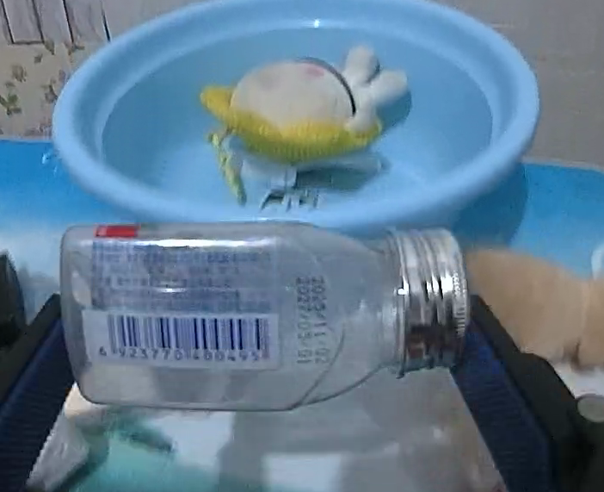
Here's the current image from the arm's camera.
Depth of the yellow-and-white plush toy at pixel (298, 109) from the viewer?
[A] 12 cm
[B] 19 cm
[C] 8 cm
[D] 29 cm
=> [D] 29 cm
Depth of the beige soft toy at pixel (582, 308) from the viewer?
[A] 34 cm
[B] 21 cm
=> [B] 21 cm
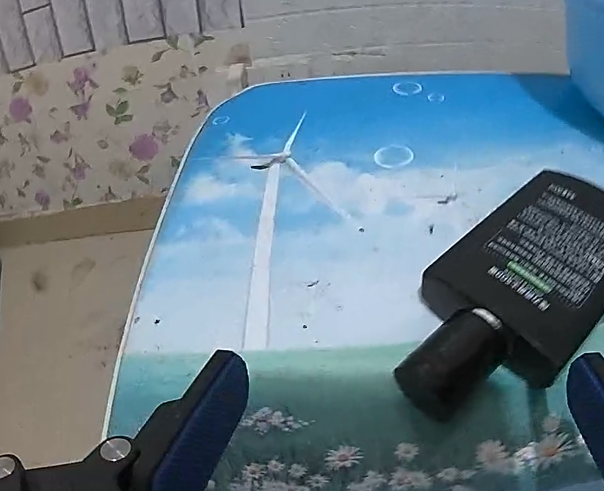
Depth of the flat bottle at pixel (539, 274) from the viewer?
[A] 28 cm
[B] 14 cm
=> [B] 14 cm
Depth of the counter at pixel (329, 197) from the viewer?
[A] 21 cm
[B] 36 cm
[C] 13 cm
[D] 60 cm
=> [A] 21 cm
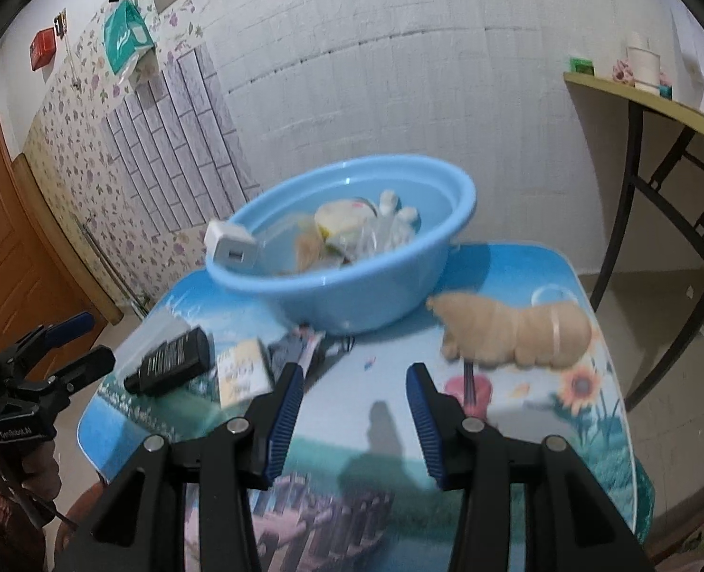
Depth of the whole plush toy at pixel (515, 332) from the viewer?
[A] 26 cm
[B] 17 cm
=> [B] 17 cm
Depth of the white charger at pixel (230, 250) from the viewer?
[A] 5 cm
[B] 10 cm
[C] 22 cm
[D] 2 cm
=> [C] 22 cm
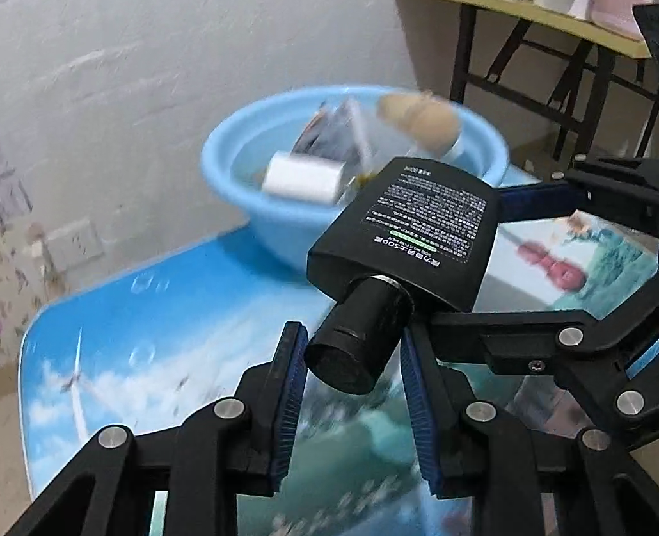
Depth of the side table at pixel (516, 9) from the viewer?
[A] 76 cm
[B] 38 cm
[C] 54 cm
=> [C] 54 cm
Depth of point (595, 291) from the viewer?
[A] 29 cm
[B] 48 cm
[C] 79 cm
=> [A] 29 cm
